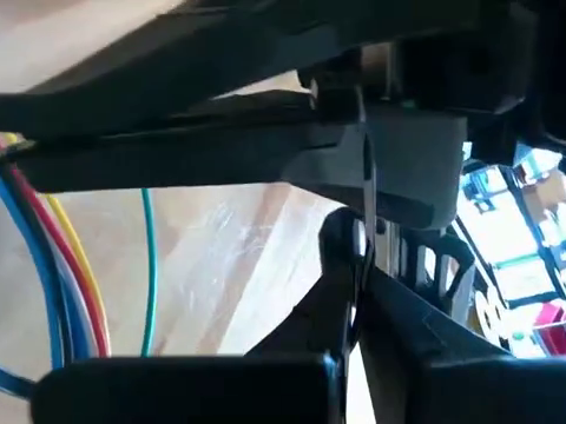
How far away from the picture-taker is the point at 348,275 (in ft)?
0.298

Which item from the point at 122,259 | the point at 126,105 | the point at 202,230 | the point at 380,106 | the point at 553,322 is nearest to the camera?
the point at 126,105

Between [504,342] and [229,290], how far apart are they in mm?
441

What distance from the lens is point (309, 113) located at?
7.0cm

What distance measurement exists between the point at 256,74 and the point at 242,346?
15.3 centimetres

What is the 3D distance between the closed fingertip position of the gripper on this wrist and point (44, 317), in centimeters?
10.2

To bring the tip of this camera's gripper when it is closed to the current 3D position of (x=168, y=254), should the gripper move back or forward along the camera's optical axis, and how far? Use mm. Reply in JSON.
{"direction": "forward", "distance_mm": 66}

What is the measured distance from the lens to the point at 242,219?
0.715 ft

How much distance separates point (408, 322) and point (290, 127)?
4.0cm

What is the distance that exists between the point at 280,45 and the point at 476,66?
1.72 inches

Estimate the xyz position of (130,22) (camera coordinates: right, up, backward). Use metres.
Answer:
(-0.078, 0.097, -0.203)

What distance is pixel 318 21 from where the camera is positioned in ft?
0.204

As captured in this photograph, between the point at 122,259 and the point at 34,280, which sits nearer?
the point at 34,280

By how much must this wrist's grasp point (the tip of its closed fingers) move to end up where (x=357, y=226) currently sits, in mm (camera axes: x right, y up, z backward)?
(7, 13, -33)

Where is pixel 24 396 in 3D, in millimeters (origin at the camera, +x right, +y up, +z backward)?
(-76, -54, -119)

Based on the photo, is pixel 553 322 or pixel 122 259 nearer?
pixel 122 259

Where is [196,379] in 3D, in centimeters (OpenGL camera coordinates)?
(-0.8, -1.5, -3.4)

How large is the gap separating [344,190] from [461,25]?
40 millimetres

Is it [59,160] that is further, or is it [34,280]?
[34,280]

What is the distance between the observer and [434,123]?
75mm

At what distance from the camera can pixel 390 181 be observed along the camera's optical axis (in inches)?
3.27

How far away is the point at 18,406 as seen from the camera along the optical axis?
0.118 meters

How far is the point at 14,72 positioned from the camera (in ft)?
0.494

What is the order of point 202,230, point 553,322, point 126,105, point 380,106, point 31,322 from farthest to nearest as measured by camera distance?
point 553,322, point 202,230, point 31,322, point 380,106, point 126,105

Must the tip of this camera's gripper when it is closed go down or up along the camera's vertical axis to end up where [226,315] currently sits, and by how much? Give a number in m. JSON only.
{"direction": "down", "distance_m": 0.031}

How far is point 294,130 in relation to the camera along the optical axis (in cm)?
6.8
